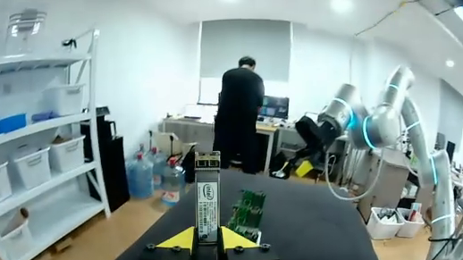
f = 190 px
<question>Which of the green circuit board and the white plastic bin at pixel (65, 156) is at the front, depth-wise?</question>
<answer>The green circuit board</answer>
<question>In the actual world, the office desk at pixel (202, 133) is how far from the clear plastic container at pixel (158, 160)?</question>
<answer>1.553 m</answer>
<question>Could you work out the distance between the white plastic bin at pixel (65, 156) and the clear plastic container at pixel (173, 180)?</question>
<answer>1.039 m</answer>
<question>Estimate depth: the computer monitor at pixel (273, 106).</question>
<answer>2.750 m</answer>
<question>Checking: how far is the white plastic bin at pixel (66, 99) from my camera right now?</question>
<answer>1.078 m</answer>
